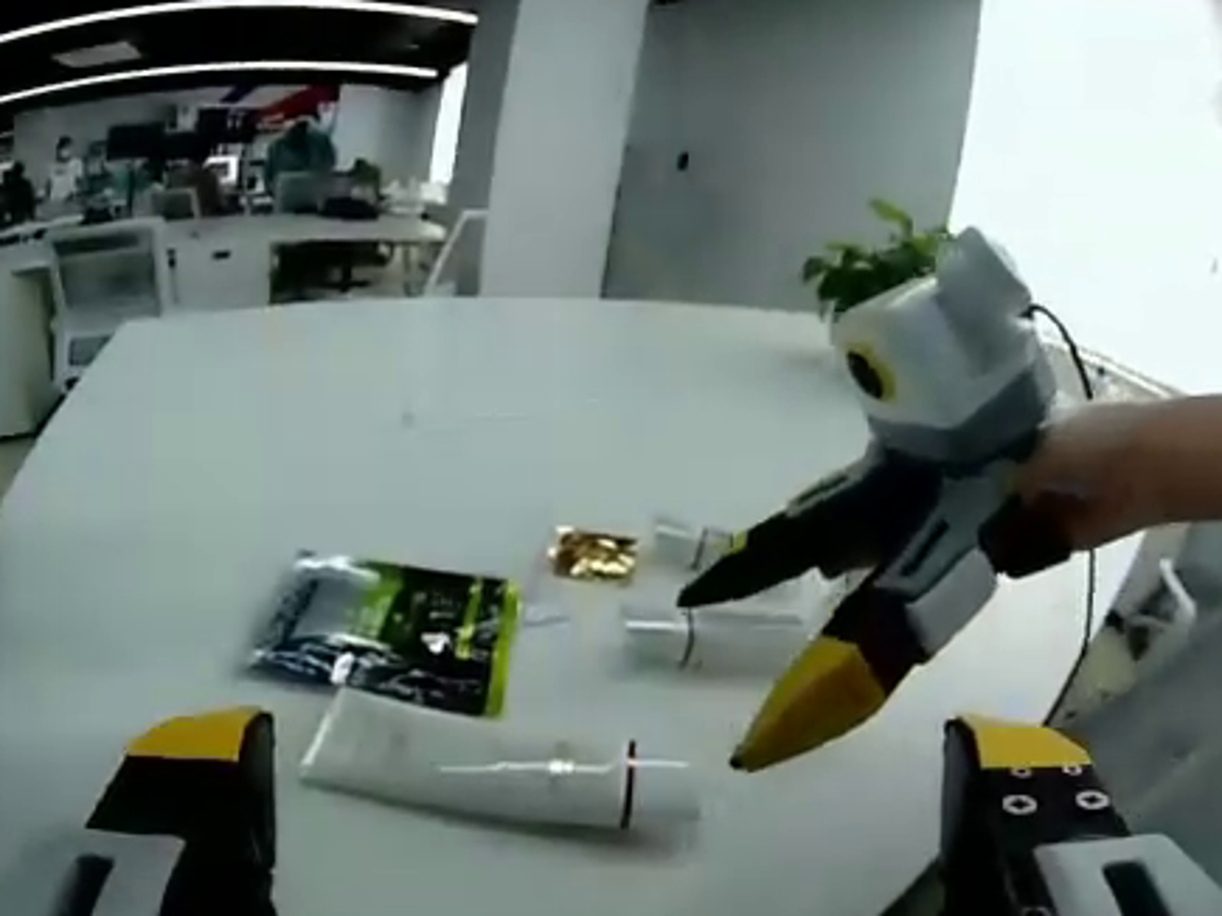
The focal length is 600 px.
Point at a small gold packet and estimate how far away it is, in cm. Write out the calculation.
Pixel: (582, 554)
Opposite edges: (549, 550), (635, 562)
Apparent size = sqrt((635 - 549)^2 + (562 - 550)^2) = 87 px
Actual size ≈ 6.5 cm
Distance = focal length * actual size / apparent size = 600 * 6.5 / 87 = 44.8 cm
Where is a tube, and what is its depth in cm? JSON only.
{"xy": [389, 751], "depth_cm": 25.1}
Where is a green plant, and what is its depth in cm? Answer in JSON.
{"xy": [852, 273], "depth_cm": 102.8}
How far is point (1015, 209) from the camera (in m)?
1.927
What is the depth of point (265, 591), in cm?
33.7
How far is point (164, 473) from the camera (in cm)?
42.8
